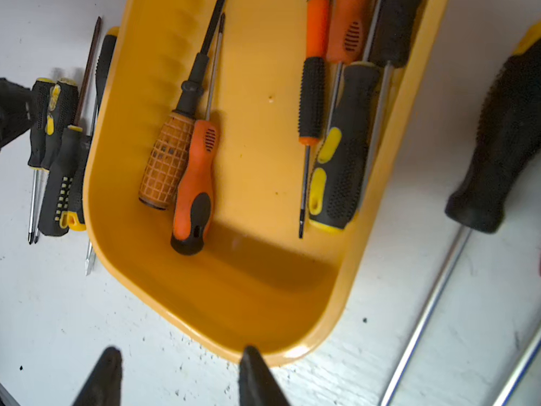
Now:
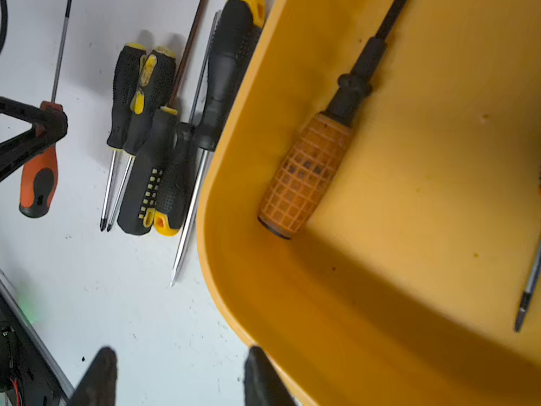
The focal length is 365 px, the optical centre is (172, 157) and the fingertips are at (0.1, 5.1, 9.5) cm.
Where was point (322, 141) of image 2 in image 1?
[172, 130]
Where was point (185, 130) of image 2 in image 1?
[86, 141]
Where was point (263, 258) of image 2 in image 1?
[145, 228]
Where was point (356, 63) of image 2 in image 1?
[191, 72]
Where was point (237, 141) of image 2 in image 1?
[107, 135]
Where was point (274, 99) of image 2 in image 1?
[137, 103]
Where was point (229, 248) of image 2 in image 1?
[116, 225]
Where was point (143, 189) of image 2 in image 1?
[57, 195]
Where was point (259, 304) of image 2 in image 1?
[146, 266]
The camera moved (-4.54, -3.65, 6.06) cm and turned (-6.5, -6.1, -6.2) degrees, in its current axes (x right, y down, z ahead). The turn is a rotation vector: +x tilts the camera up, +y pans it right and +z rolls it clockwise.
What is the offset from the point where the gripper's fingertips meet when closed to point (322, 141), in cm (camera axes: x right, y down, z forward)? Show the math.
Match in image 1: (172, 130)
Lens distortion: small
Corrected for the turn = (172, 130) rotated by (6.5, 6.1, 6.2) degrees = (217, 90)
Shift in x = 217 - 322 = -105 px
Pixels from centre = 217 - 172 = 45 px
Depth = (focal length · move right - pixels from centre · move ahead) / shift = (365 · (-4.54) - 45 · 6.06) / (-105) = (-1657.1 - 272.7) / (-105) = -1929.8 / (-105) = 18.4 cm
Right of the camera = (x - centre x) · depth / focal length = (322 - 172) · 18.4 / 365 = 7.6 cm
Down from the camera = (y - centre y) · depth / focal length = (141 - 157) · 18.4 / 365 = -0.8 cm
Offset = (right, down, depth) - fingertips = (7.6, -0.8, 18.4) - (0.1, 5.1, 9.5) = (7.5, -5.9, 8.9) cm
Between the fingers? no
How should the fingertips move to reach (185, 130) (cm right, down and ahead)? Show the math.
Match in image 1: (86, 141)
Lens distortion: small
Corrected for the turn = (86, 141) rotated by (6.5, 6.1, 6.2) degrees = (130, 93)
Shift in x = 130 - 185 = -55 px
Pixels from centre = 130 - 172 = -42 px
Depth = (focal length · move right - pixels from centre · move ahead) / shift = (365 · (-4.54) - (-42) · 6.06) / (-55) = (-1657.1 - (-254.52)) / (-55) = -1402.58 / (-55) = 25.5 cm
Right of the camera = (x - centre x) · depth / focal length = (185 - 172) · 25.5 / 365 = 0.9 cm
Down from the camera = (y - centre y) · depth / focal length = (130 - 157) · 25.5 / 365 = -1.9 cm
Offset = (right, down, depth) - fingertips = (0.9, -1.9, 25.5) - (0.1, 5.1, 9.5) = (0.8, -7.0, 16.0) cm
Between the fingers? no
